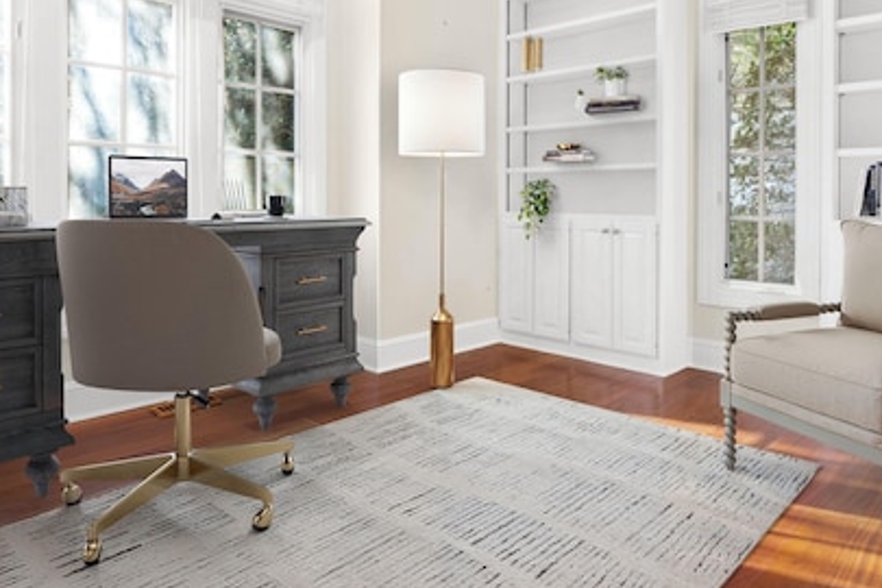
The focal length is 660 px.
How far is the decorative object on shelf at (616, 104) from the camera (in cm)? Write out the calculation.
Endpoints: (583, 107), (642, 103)
Physical size ~ 35.9 cm
Size in pixels = sqrt((642 - 583)**2 + (107 - 103)**2) = 59 px
Depth = focal length * physical size / size in pixels = 660 * 35.9 / 59 = 401.6 cm
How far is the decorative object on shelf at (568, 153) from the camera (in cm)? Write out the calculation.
Endpoints: (541, 157), (596, 157)
Physical size ~ 35.3 cm
Size in pixels = 596 - 541 = 55 px
Depth = focal length * physical size / size in pixels = 660 * 35.3 / 55 = 423.6 cm
